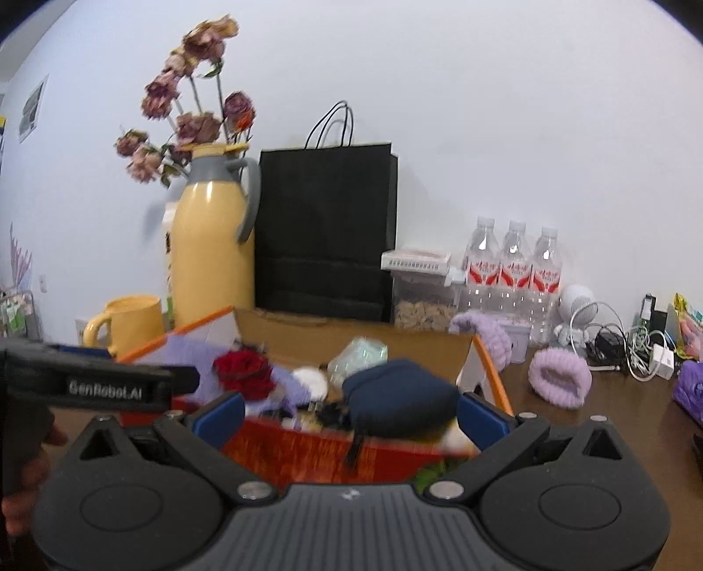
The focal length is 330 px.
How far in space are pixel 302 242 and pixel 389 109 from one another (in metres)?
0.325

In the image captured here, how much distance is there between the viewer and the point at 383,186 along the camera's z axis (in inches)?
19.09

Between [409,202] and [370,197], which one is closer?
[370,197]

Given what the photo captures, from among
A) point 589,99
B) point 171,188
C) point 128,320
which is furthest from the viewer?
point 171,188

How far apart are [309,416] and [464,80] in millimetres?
654

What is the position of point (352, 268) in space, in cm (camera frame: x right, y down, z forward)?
(0.0, -8.0, 53.8)

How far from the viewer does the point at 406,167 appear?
0.579 m

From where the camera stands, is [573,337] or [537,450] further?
[573,337]

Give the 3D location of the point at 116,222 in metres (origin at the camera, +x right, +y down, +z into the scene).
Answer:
(-0.750, -0.299, 0.811)

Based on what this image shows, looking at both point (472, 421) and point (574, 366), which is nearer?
point (472, 421)

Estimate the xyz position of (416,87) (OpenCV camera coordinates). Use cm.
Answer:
(12.9, -45.7, 52.6)

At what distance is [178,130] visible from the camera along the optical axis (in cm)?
44.2

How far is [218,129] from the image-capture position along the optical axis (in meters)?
0.481

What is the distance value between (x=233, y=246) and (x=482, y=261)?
41.5cm

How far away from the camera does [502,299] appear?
1.794 ft

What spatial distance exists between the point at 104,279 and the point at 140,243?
0.846 feet

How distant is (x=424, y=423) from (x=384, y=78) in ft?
2.146

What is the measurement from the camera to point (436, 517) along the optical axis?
4.8cm

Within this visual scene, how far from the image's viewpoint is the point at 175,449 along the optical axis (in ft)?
0.220

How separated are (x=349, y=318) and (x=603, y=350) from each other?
0.497 metres

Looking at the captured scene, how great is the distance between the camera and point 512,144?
0.511m

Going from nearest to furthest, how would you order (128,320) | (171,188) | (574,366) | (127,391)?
1. (127,391)
2. (574,366)
3. (128,320)
4. (171,188)

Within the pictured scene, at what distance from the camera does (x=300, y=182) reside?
540 mm
